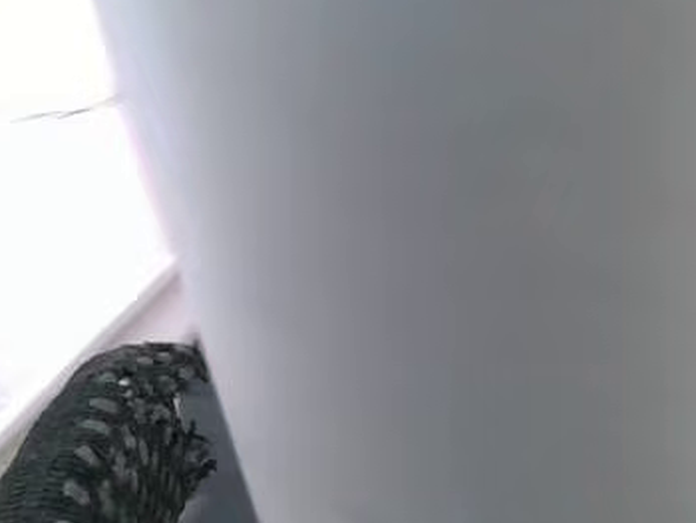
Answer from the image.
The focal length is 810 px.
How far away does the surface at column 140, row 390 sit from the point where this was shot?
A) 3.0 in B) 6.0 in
A) 3.0 in
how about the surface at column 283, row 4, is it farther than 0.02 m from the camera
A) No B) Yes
B) Yes
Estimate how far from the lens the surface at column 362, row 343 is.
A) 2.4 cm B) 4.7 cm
B) 4.7 cm
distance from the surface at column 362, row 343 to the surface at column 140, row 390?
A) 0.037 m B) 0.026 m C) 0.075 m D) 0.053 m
A) 0.037 m
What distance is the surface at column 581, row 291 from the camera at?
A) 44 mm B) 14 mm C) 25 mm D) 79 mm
A) 44 mm
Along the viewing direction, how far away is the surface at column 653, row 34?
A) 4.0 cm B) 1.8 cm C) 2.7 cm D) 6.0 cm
A) 4.0 cm
